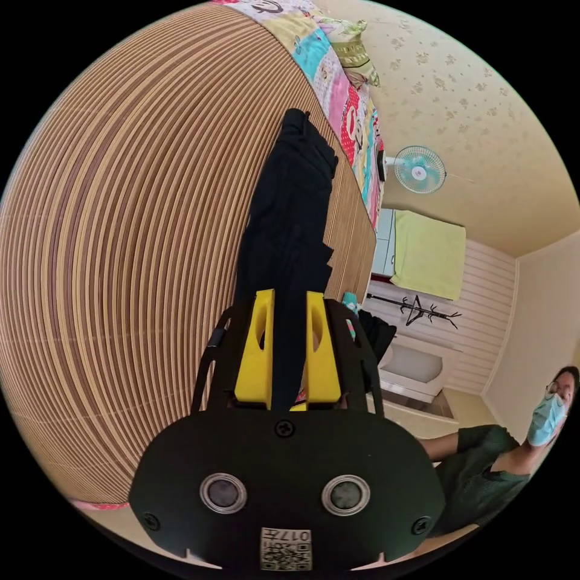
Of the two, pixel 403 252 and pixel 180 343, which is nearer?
pixel 180 343

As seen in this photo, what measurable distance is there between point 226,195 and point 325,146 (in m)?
0.241

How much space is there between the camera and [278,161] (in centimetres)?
19.4

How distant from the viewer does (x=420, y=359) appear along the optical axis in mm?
1714

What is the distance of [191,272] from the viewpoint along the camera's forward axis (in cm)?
16.4

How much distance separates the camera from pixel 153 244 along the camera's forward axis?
12.2 cm

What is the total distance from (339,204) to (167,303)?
0.506 meters

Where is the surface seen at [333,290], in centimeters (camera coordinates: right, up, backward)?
(14.2, 2.1, -57.6)

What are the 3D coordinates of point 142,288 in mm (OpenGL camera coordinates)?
(-138, 7, -121)

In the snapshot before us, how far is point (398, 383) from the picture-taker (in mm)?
1848

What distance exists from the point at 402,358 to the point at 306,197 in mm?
2272

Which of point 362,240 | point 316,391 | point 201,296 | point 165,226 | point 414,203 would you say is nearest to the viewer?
point 316,391

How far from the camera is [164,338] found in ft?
0.490

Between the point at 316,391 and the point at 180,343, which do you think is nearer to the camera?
the point at 316,391

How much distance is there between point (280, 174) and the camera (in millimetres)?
204

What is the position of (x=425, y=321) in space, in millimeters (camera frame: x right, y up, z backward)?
(1590, -302, -1674)

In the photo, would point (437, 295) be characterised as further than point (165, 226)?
Yes

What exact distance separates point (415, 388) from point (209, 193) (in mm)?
2733

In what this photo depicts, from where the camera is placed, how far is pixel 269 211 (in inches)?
8.58

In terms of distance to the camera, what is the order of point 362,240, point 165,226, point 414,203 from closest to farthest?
point 165,226, point 362,240, point 414,203

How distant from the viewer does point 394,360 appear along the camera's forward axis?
185.9 cm

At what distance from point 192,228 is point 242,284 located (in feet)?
0.323

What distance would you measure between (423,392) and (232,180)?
2808 mm
